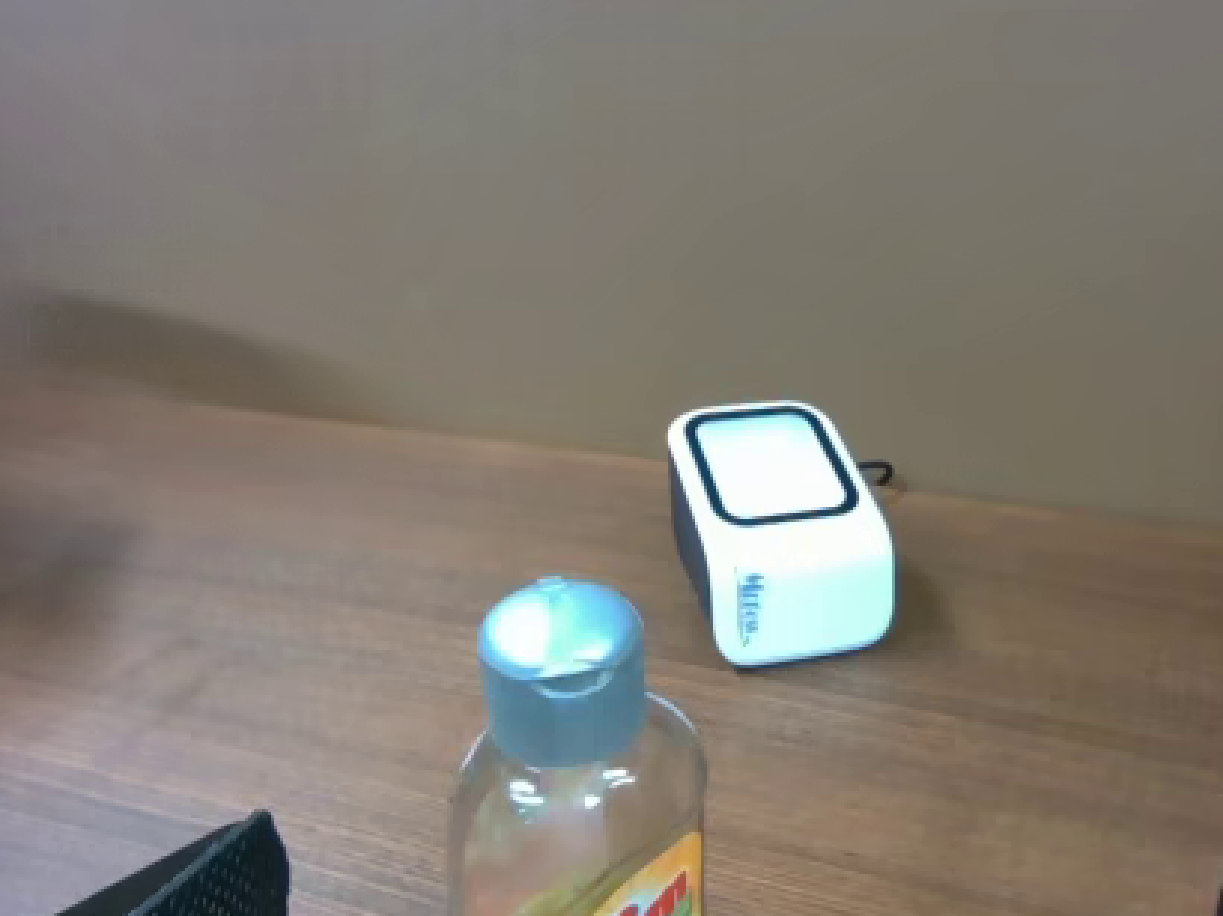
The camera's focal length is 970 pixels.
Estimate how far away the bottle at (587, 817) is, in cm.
20.2
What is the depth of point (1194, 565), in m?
0.550
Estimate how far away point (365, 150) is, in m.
0.643
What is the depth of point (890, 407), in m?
0.621
